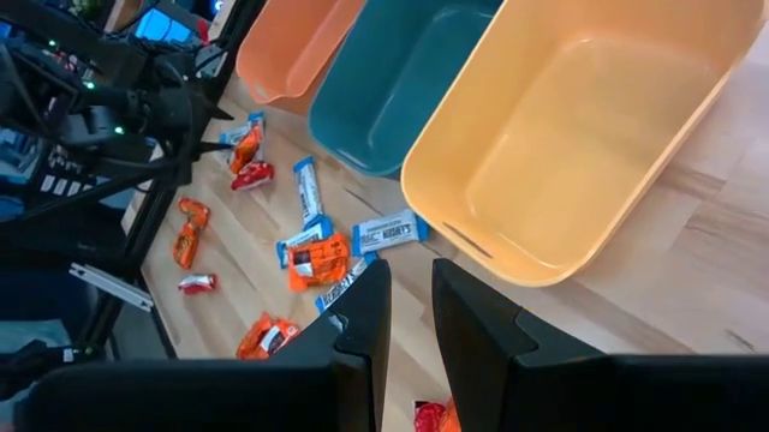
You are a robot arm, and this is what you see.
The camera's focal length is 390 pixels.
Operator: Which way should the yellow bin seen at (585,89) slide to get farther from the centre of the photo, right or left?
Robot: right
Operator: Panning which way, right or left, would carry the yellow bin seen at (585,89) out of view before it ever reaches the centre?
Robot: left
